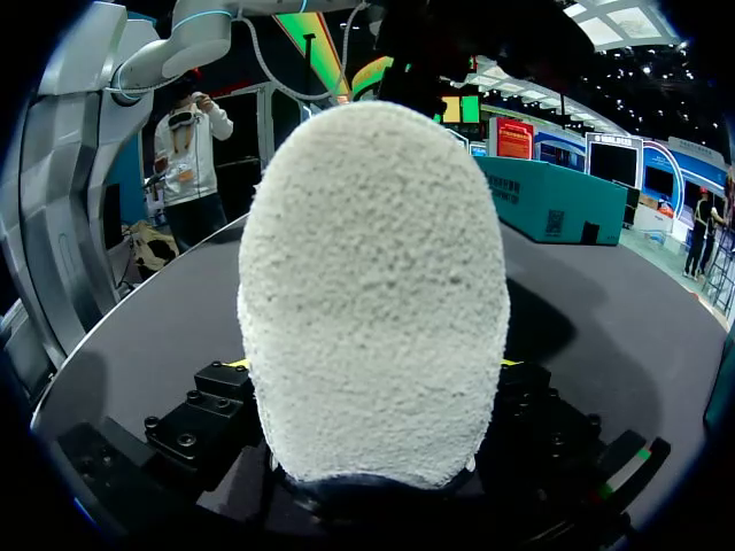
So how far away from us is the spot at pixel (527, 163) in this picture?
35.1 centimeters
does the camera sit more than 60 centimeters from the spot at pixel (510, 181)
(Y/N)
N
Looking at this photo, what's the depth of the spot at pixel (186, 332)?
16.4 centimeters
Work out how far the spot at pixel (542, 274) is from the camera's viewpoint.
24.9 centimeters
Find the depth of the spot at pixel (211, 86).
302.6 centimeters
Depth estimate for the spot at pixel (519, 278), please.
24.5 centimeters
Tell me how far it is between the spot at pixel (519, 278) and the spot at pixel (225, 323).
30.7 centimeters
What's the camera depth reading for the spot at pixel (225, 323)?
18.2 centimeters
